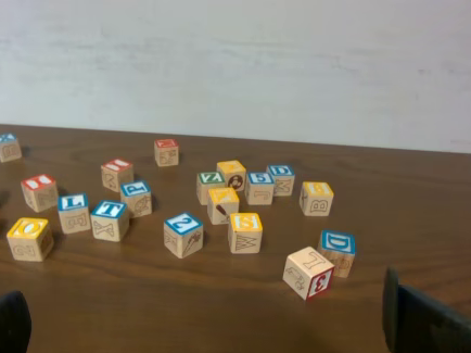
i need the depth for the yellow-faced cube at (317, 191)
(Unit: m)
=> 0.408 meters
The wooden cube at (307, 276) — how wide is it in reality (m)?
=> 0.046 meters
Ignore everything else; how wide is the yellow-faced cube at (317, 191) (m)?
=> 0.037 meters
